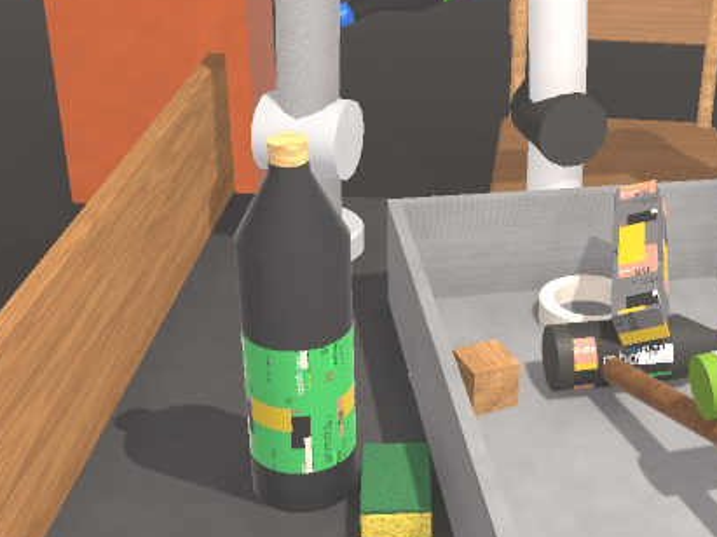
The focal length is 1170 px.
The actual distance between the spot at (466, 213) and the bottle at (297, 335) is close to 0.4 m.
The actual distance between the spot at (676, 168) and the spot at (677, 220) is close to 0.9 m.
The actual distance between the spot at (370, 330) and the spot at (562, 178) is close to 0.3 m.
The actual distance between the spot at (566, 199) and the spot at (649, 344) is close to 0.2 m.
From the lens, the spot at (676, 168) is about 2.1 m away.
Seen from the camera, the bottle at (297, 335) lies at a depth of 0.9 m.
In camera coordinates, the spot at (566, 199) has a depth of 1.2 m.
